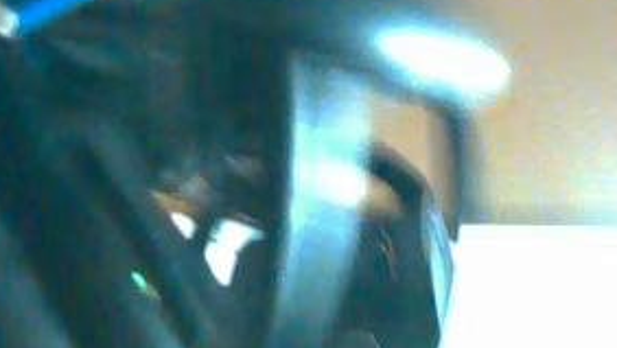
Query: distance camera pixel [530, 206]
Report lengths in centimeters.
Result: 91 cm
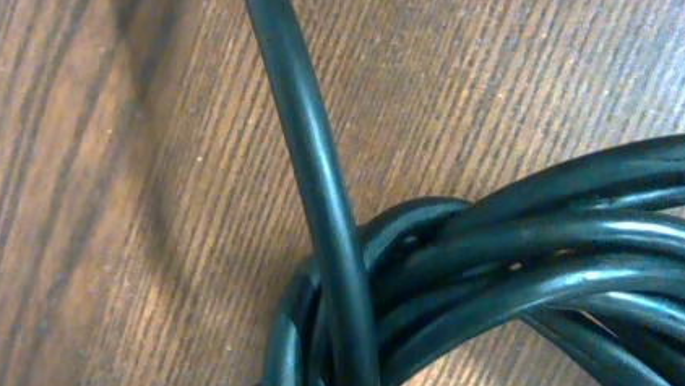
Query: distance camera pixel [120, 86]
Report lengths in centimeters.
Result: 12 cm
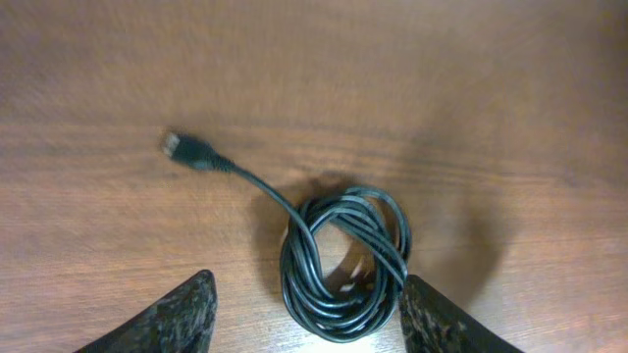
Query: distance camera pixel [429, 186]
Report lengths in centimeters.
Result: 33 cm
